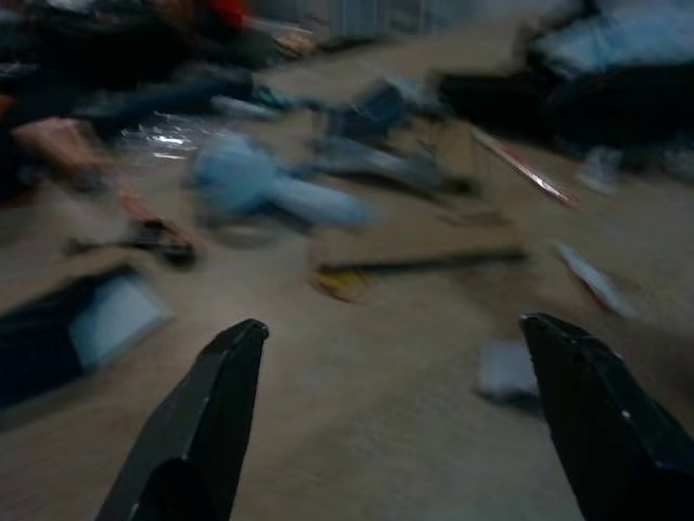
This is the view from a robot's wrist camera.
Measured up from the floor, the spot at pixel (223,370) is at 6 inches.
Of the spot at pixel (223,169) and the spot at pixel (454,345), the spot at pixel (223,169) is higher.
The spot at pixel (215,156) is 2 inches above the floor.
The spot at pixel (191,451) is 6 inches above the floor.
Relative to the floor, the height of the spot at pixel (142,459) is 6 inches.
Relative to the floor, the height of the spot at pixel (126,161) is 0 inches.
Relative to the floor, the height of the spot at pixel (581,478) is 5 inches.
